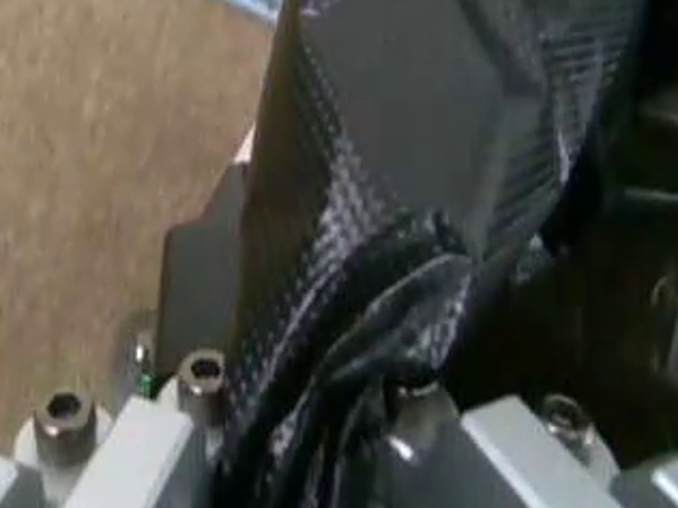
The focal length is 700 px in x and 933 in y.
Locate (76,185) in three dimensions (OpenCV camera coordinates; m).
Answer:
(-0.140, -0.027, 0.354)

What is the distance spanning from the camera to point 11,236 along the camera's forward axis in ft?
1.08

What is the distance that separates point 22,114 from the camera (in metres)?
0.34

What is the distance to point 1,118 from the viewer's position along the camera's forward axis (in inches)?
13.17

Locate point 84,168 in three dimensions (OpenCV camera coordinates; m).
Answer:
(-0.137, -0.035, 0.358)

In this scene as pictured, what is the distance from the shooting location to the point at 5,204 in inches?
12.98

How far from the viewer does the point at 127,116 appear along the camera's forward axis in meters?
0.38

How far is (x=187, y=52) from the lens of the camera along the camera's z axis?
40.4cm

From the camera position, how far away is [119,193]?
368 millimetres

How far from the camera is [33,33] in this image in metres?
0.35

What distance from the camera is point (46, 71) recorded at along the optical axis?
35.3 cm

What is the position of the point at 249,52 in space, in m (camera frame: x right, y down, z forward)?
(-0.056, -0.094, 0.428)
